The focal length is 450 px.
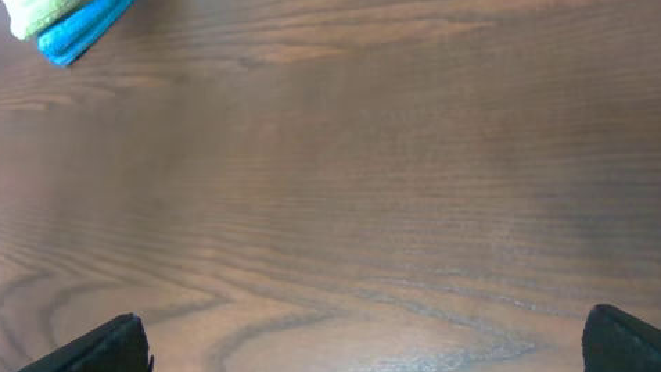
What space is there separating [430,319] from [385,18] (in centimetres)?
20.1

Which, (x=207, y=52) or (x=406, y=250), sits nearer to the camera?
(x=406, y=250)

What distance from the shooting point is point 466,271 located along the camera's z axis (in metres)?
0.23

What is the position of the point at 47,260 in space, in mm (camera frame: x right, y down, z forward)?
(-261, 68, 429)

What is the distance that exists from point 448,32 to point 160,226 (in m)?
0.26

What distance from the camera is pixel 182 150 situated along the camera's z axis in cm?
37.7

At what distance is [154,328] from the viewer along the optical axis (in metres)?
0.33

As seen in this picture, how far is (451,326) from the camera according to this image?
8.78 inches

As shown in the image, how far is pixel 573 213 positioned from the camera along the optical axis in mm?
208

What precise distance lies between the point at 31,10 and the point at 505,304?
53.9 centimetres

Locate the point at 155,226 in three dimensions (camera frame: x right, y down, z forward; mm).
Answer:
(-138, 32, 364)

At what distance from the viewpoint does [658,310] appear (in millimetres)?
180

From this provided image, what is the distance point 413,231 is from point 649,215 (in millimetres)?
112

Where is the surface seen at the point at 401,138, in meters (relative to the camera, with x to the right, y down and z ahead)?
(0.043, -0.029, 0.272)

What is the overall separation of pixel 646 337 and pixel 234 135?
31.1 cm

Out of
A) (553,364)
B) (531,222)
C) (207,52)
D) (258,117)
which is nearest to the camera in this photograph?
(553,364)

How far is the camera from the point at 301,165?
306 mm

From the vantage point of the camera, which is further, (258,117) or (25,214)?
(25,214)

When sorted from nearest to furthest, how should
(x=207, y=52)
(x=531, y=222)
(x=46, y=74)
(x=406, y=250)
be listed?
(x=531, y=222)
(x=406, y=250)
(x=207, y=52)
(x=46, y=74)

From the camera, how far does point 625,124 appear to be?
0.680ft

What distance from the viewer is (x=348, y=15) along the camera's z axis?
32.7 centimetres

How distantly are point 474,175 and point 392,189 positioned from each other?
0.05 meters

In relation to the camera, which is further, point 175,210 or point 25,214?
point 25,214
